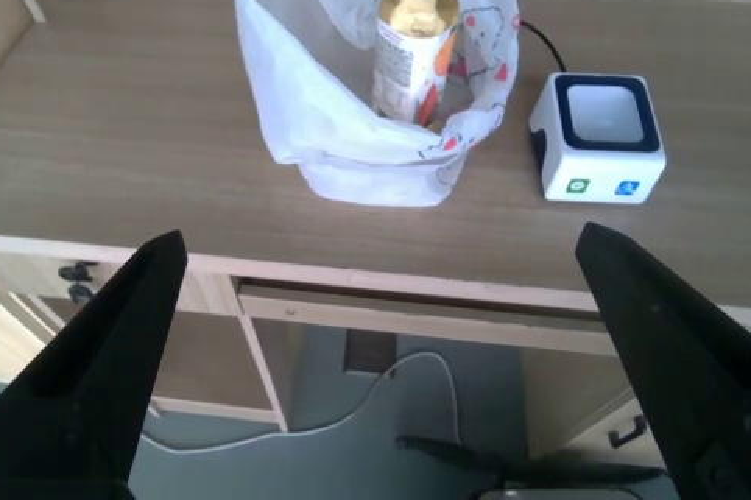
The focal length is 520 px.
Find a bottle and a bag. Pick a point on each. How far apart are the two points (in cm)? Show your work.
Bottle: at (419, 5), depth ≈ 41.7 cm
Bag: at (371, 161), depth ≈ 42.1 cm
Difference across the image ≈ 13.3 cm
Depth difference = 42.1 - 41.7 = 0.4 cm
Distance = sqrt(difference across the image^2 + depth difference^2) = sqrt(13.3^2 + 0.4^2) = 13.3 cm
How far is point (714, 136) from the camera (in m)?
0.541
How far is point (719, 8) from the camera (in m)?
0.671
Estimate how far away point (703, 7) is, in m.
0.673
